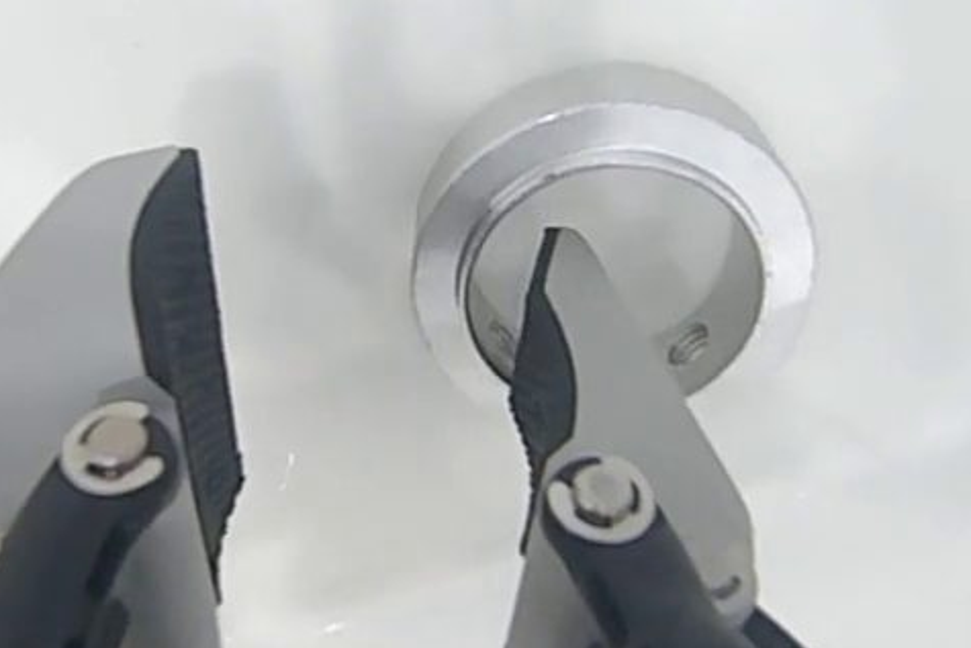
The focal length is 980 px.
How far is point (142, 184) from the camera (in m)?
0.105
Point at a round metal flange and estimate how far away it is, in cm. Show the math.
Pixel: (642, 158)
Opposite edges: (416, 233), (811, 225)
Size in the image = √((811 − 416)² + (233 − 225)²) = 395 px
Actual size ≈ 4.8 cm
Depth = focal length × actual size ÷ size in the image = 980 × 4.8 ÷ 395 = 11.9 cm
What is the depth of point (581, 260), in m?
0.120
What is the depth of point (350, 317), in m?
0.145
